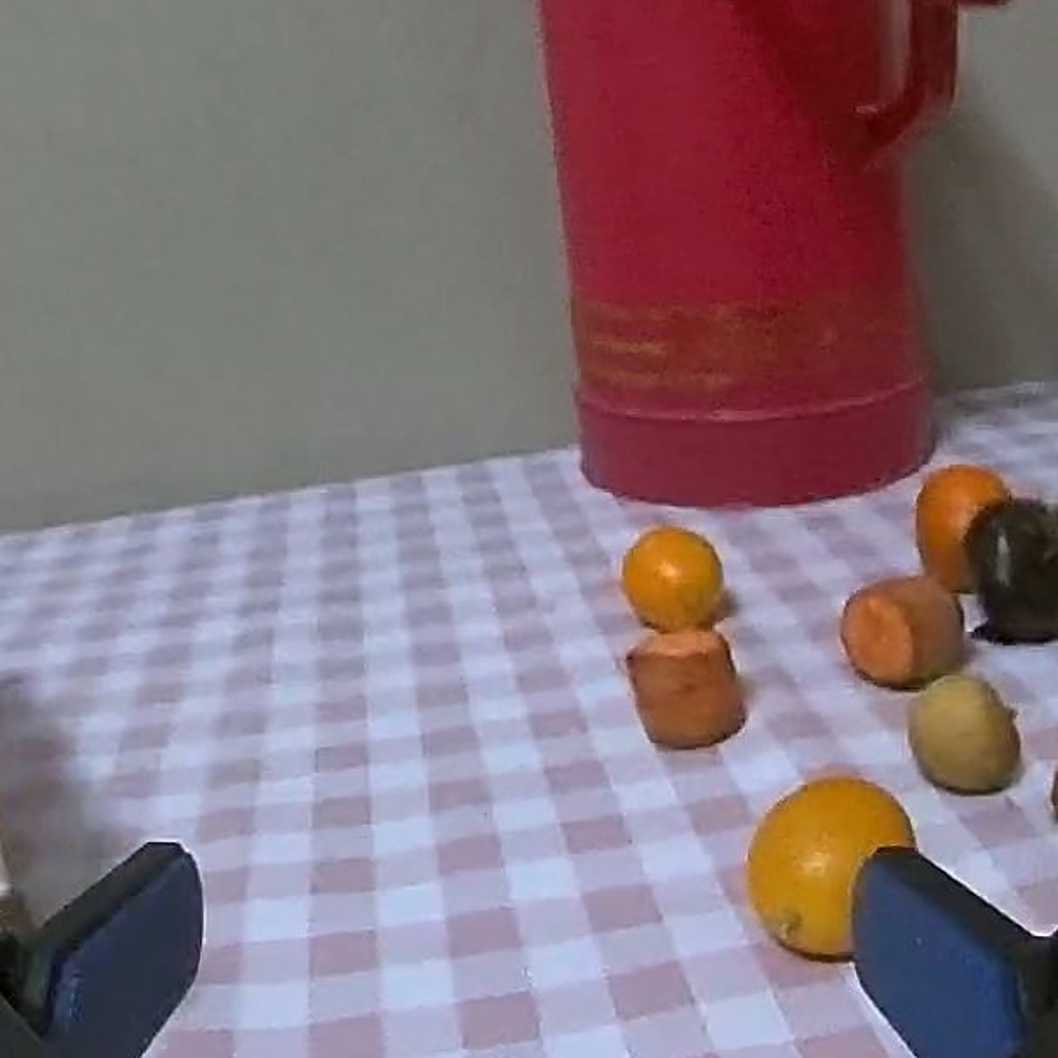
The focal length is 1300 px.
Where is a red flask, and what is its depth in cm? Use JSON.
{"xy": [736, 86], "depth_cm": 45.1}
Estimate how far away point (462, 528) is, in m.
0.515
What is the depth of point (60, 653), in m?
0.440
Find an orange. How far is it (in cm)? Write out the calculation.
Position in the image: (823, 830)
Edge pixels: (775, 939), (865, 781)
Size in pixels = √((865 − 775)² + (939 − 781)²) = 182 px
Real size ≈ 3.5 cm
Depth = focal length × real size ÷ size in pixels = 1300 × 3.5 ÷ 182 = 25.0 cm
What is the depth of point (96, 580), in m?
0.509
